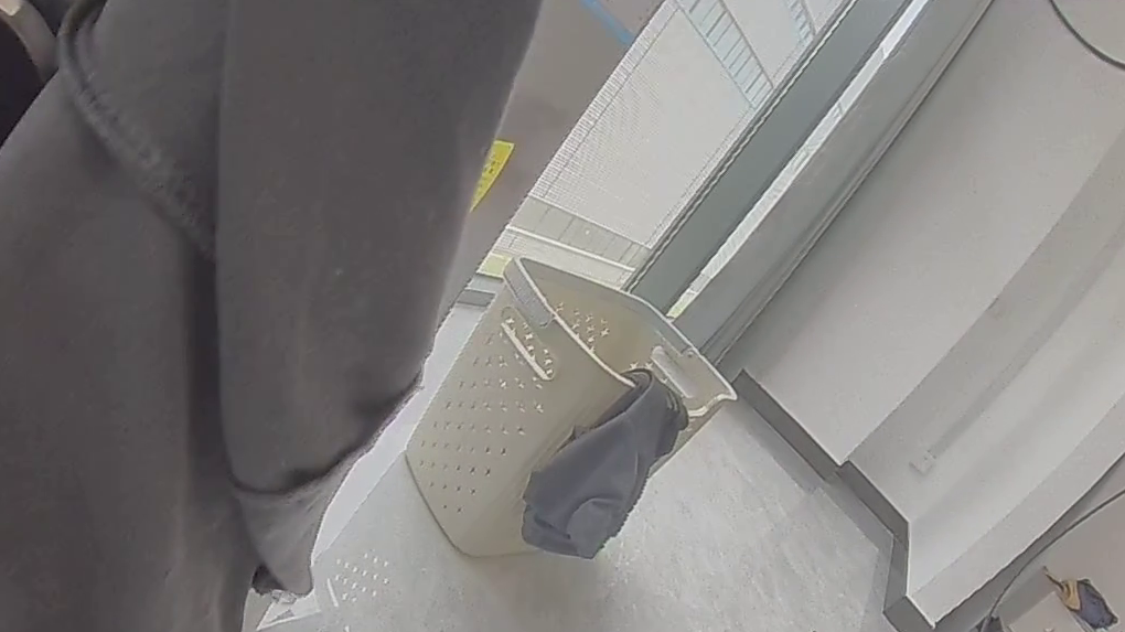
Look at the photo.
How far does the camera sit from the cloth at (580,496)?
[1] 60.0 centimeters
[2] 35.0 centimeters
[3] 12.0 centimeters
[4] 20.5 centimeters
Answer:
1
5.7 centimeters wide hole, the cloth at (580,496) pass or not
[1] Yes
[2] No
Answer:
2
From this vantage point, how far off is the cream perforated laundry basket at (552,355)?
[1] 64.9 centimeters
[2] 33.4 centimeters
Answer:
1
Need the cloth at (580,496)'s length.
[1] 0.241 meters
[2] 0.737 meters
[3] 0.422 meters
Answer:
1
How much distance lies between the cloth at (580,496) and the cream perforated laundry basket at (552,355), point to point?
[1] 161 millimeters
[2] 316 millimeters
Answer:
1
